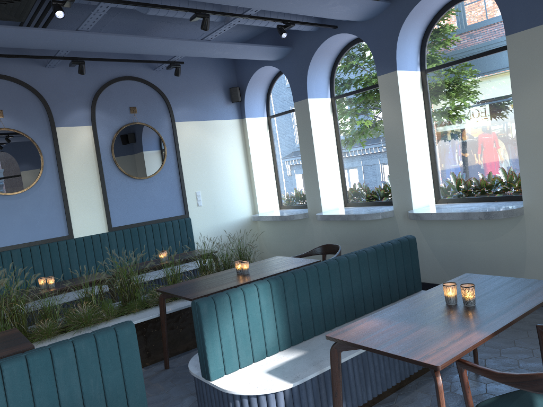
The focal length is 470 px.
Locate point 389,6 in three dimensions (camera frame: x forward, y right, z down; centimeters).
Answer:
(555, 139, -233)

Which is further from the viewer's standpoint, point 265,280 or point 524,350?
point 524,350

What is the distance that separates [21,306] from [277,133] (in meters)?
5.20

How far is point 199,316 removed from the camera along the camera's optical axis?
9.41ft

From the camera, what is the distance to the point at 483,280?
10.5ft

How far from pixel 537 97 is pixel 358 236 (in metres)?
2.83

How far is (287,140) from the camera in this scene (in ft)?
26.7

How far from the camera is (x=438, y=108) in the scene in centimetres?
580

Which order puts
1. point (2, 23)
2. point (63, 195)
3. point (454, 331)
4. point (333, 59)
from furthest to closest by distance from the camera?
point (333, 59) > point (63, 195) > point (2, 23) > point (454, 331)

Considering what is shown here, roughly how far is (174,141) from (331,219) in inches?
111

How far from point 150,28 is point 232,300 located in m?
4.92

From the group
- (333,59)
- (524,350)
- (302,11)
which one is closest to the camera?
(524,350)

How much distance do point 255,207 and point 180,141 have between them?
177cm

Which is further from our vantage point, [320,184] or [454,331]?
[320,184]

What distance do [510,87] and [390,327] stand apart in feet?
12.3

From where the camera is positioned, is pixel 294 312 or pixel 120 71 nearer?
pixel 294 312

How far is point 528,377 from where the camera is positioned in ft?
6.02

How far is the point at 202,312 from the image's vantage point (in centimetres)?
286

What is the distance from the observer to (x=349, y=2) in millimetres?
5207

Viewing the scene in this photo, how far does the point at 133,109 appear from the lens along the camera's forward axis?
23.1 feet

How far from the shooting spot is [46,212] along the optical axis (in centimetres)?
627

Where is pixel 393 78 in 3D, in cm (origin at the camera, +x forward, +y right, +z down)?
(566, 146, -151)

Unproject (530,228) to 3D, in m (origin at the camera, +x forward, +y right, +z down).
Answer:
(4.65, 2.56, 0.24)
